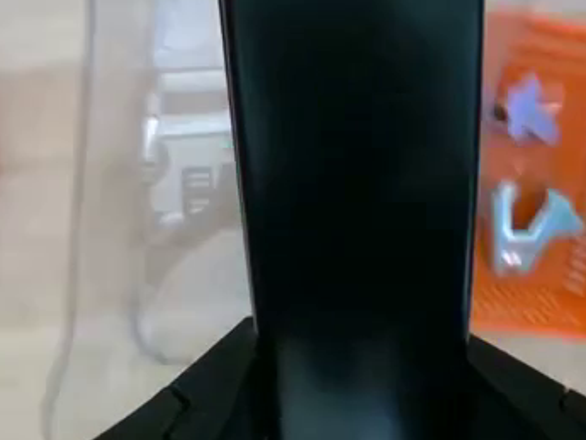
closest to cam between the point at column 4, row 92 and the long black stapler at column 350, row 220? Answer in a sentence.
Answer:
The long black stapler at column 350, row 220 is closer.
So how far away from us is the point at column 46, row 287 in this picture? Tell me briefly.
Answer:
Roughly 31.6 centimeters from the viewpoint.
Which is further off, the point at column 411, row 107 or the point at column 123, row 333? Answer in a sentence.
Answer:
The farther one is the point at column 123, row 333.
